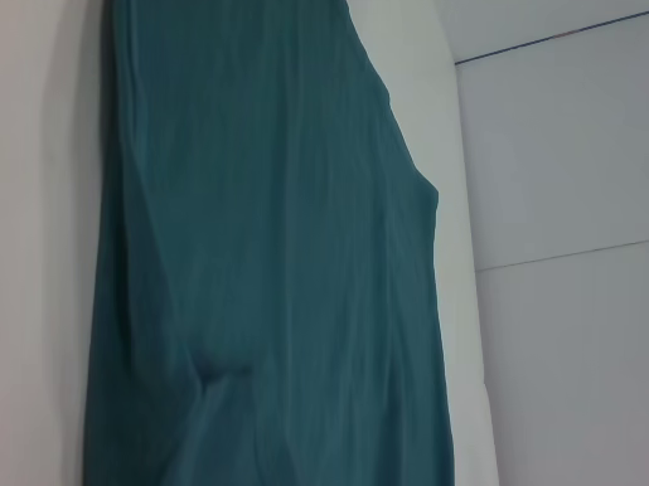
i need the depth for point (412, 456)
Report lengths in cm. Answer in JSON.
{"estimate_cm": 54.4}
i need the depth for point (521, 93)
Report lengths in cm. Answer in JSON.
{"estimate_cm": 119.9}
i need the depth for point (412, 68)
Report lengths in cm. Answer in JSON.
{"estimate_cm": 88.2}
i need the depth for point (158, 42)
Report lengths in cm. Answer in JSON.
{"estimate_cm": 31.3}
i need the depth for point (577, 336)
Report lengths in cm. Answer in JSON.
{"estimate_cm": 100.6}
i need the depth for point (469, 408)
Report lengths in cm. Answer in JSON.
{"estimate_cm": 83.7}
